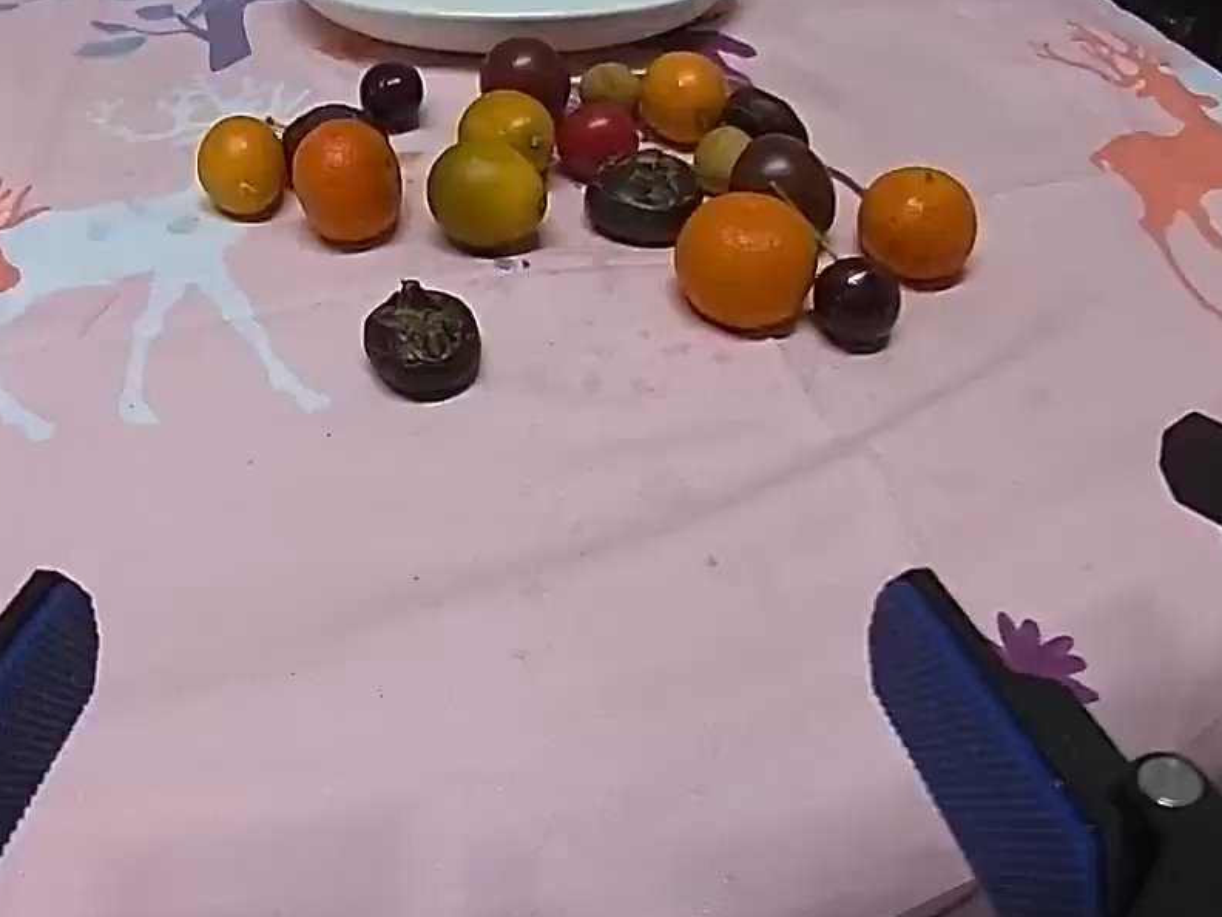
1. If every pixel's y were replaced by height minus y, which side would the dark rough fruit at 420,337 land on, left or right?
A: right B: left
B: left
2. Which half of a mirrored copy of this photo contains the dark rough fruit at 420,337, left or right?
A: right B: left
A: right
